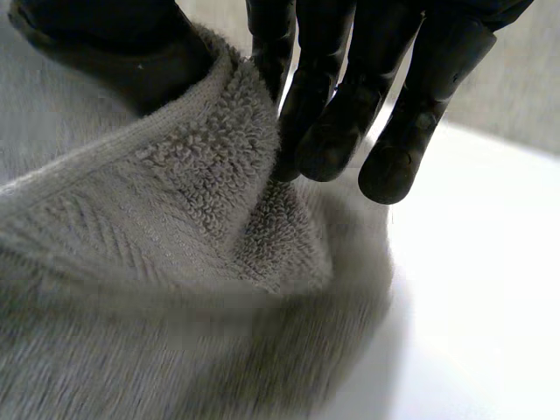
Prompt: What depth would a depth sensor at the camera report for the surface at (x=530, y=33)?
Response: 51.2 cm

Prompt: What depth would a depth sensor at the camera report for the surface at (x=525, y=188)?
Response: 43.5 cm

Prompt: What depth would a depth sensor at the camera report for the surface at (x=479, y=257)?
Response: 30.3 cm

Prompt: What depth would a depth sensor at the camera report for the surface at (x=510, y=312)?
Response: 26.1 cm

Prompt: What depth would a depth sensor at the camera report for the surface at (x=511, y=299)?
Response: 27.1 cm

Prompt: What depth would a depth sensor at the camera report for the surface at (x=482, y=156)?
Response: 49.9 cm

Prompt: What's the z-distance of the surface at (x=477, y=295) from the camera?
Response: 26.9 cm

